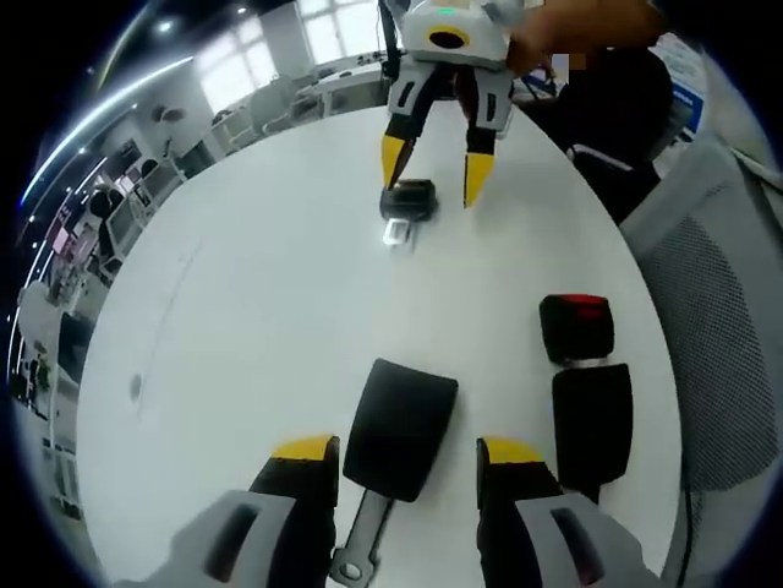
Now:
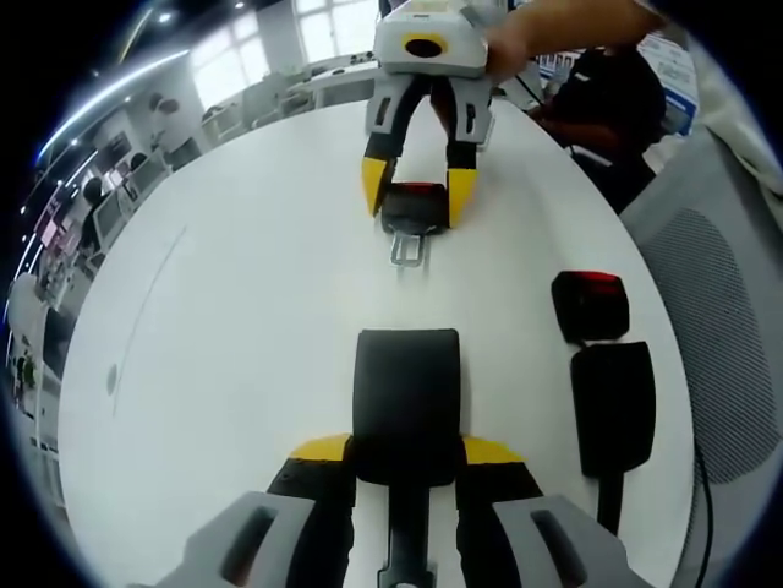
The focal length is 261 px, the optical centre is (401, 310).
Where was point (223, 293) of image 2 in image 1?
[239, 307]
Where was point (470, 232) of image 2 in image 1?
[467, 250]
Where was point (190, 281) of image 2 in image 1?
[207, 293]
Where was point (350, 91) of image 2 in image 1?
[358, 93]
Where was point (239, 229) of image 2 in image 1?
[252, 244]
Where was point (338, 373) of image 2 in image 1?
[340, 383]
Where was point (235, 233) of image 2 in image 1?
[248, 248]
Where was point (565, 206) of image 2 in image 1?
[565, 219]
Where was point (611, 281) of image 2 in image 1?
[597, 303]
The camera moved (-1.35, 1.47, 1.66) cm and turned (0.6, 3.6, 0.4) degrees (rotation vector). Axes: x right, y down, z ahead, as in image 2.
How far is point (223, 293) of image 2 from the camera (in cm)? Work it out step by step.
Match in image 1: (239, 307)
Lens distortion: too large to triangulate
Depth by eye ~ 18.3 cm
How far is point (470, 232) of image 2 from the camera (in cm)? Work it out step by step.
Match in image 1: (467, 250)
Lens distortion: small
With the camera's turn undone = (467, 250) rotated by (-0.6, -3.6, -0.4) degrees = (449, 253)
Shift in x = 449 - 470 = -21 px
Pixels from centre = 449 - 401 = 48 px
Depth = (focal length * move right - pixels from centre * move ahead) / shift = (261 * (-1.35) - 48 * 1.66) / (-21) = (-352.35 - 79.68) / (-21) = -432.03 / (-21) = 20.6 cm
